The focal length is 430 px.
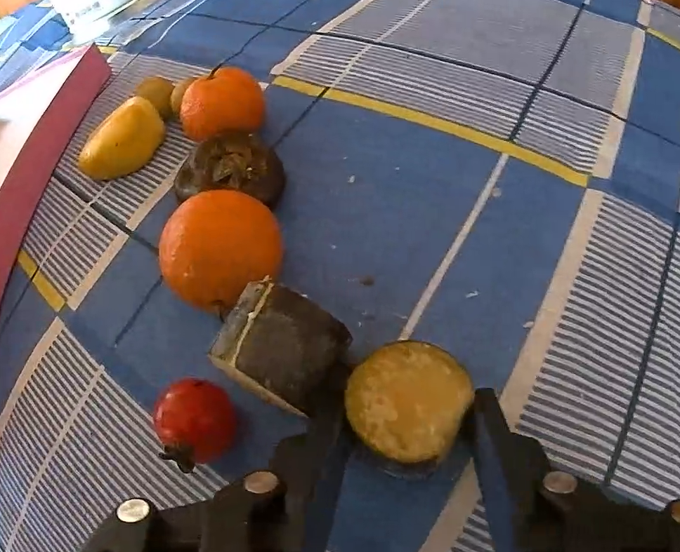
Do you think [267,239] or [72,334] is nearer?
[267,239]

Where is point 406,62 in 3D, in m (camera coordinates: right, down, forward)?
(0.031, -0.111, 0.202)

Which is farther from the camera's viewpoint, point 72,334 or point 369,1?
point 369,1

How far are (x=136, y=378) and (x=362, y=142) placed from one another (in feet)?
0.43

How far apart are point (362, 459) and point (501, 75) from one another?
18.3 centimetres

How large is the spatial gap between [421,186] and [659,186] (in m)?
0.10

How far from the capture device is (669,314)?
11.7cm

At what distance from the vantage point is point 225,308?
13.5 cm

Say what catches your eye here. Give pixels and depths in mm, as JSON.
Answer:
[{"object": "small red fruit", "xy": [195, 420], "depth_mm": 112}, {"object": "yellow fruit", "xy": [123, 139], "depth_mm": 186}]

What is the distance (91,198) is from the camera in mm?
200

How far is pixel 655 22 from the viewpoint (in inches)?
7.50

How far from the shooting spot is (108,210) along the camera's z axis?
19.2cm

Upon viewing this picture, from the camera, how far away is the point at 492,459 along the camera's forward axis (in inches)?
3.30

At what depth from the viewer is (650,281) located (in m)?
0.12

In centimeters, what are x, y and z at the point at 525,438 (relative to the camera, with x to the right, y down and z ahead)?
(4.0, 3.7, 8.5)

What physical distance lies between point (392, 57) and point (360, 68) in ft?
0.06

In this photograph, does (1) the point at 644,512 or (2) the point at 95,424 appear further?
(2) the point at 95,424

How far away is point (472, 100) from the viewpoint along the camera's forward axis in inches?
7.08
